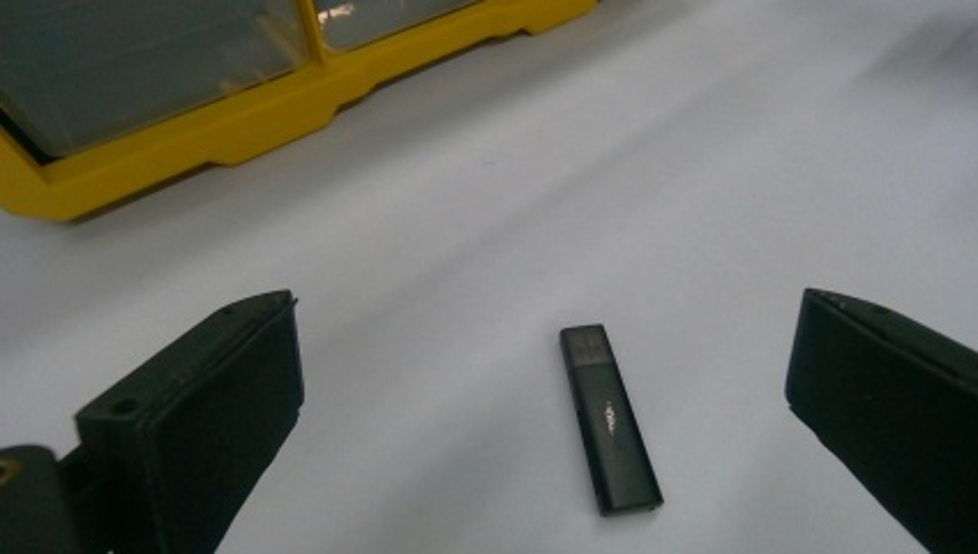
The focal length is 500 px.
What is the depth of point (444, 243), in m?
0.207
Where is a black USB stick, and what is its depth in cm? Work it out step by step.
Location: (626, 485)
Edges: (581, 329), (633, 511)
Apparent size = √((633 − 581)² + (511 − 329)²) = 189 px
True size ≈ 5.9 cm
Depth = focal length × true size / apparent size = 500 × 5.9 / 189 = 15.6 cm
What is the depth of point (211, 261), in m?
0.198
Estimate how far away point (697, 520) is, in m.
0.146
